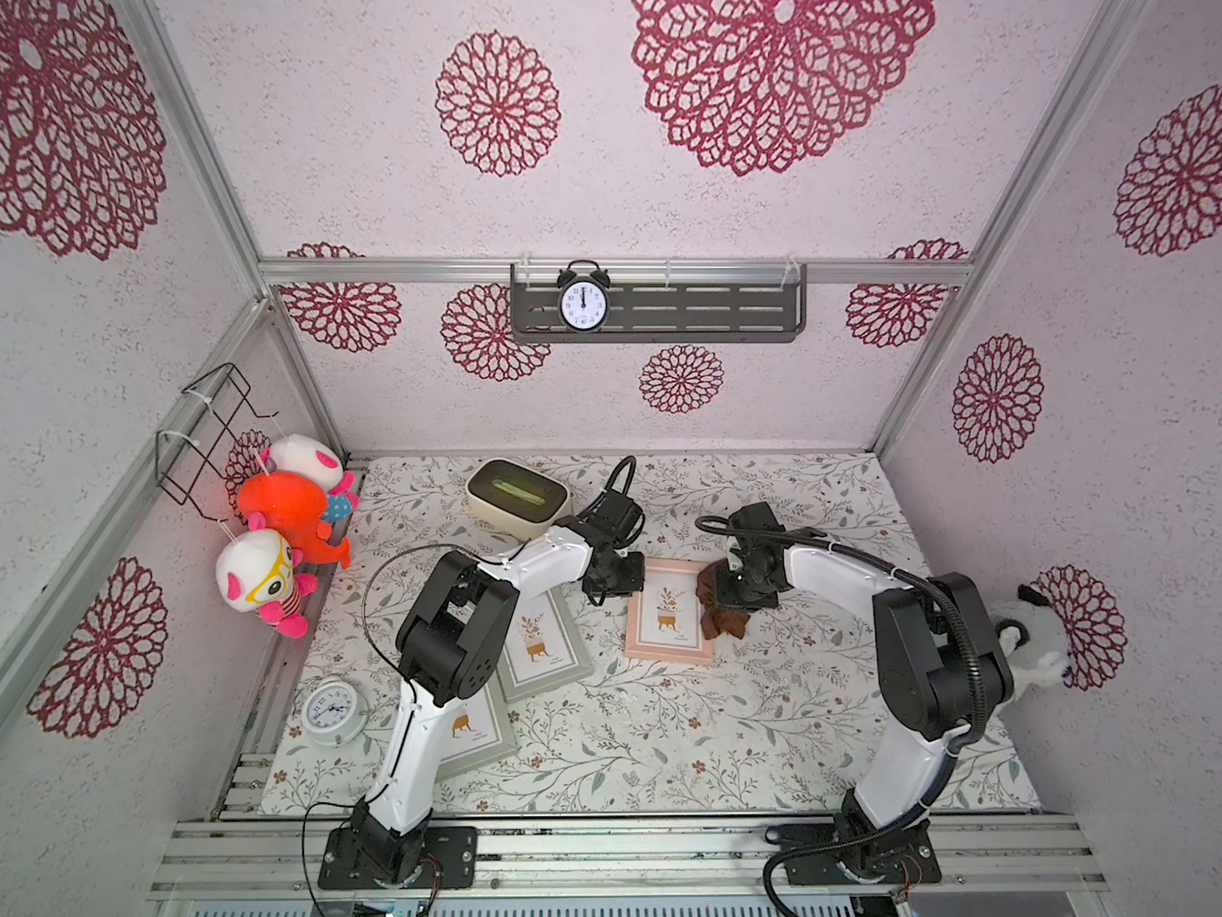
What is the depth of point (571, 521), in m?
0.78
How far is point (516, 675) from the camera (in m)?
0.91
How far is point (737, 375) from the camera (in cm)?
114.0
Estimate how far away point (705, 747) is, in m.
0.85
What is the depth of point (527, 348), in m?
1.08
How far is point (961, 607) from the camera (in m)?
0.52
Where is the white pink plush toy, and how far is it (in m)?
(305, 456), 0.958 m
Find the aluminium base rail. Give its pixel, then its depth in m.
(1023, 856), 0.771 m
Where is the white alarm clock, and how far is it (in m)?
(335, 711), 0.848 m
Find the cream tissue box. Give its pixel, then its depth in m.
(504, 498), 1.079 m
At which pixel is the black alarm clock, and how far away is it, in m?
(583, 286), 0.907 m
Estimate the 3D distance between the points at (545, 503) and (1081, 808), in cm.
91.1
